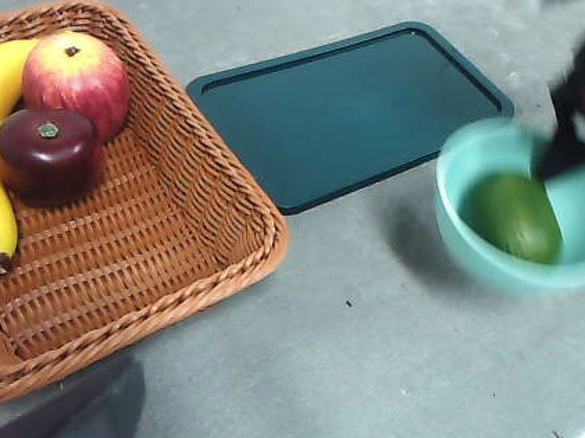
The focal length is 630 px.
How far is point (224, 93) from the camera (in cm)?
53.6
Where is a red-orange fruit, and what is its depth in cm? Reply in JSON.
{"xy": [78, 78], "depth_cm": 41.9}
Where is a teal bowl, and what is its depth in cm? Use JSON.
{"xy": [457, 184], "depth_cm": 42.8}
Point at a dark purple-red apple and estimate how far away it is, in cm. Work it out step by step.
Position in the image: (50, 148)
Edges: (49, 110), (49, 206)
Size in the image = 206 - 110 = 96 px
Physical size ≈ 6.1 cm
Depth = focal length * physical size / size in the image = 630 * 6.1 / 96 = 40.0 cm
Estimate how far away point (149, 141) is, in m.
0.464
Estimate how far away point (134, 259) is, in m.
0.413
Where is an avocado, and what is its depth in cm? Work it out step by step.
Position in the image: (516, 214)
Edges: (471, 218), (556, 218)
Size in the image = 556 - 471 = 85 px
Physical size ≈ 5.5 cm
Depth = focal length * physical size / size in the image = 630 * 5.5 / 85 = 40.8 cm
